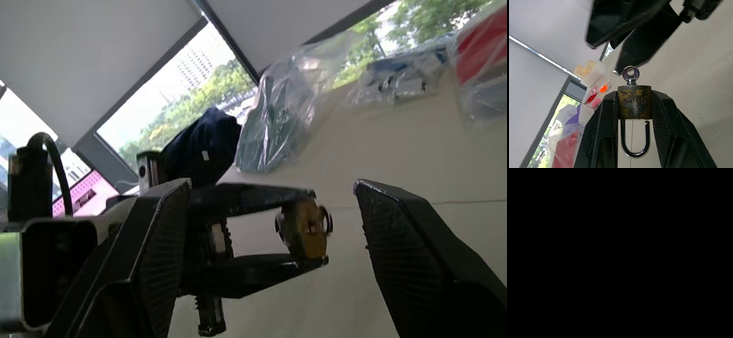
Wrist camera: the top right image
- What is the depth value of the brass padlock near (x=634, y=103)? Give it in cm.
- 9.1 cm
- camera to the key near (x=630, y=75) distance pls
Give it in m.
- 0.116 m
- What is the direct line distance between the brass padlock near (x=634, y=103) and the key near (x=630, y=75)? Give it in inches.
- 1.3 in
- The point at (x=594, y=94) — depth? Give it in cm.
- 54.8 cm
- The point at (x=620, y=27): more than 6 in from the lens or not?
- no
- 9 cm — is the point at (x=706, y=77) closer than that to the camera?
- no
